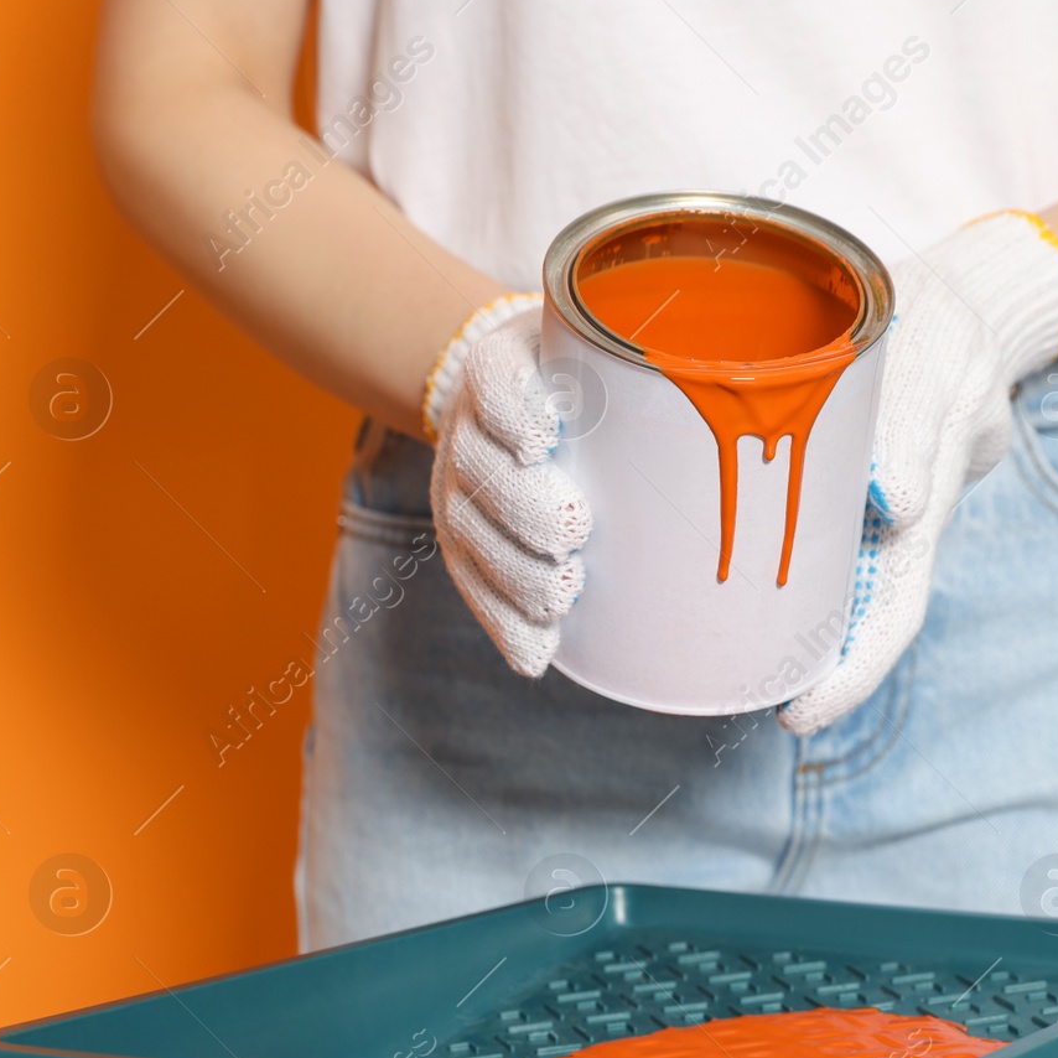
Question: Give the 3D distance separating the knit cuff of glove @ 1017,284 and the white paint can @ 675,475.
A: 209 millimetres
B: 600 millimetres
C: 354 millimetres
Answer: A: 209 millimetres

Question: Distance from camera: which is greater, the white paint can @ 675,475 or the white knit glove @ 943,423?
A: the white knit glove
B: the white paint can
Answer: A: the white knit glove

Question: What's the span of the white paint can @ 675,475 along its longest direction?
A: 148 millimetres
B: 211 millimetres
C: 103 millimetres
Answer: A: 148 millimetres

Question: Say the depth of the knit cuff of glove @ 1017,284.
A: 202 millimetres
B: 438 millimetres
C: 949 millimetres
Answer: C: 949 millimetres

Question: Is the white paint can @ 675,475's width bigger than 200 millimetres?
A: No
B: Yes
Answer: A: No

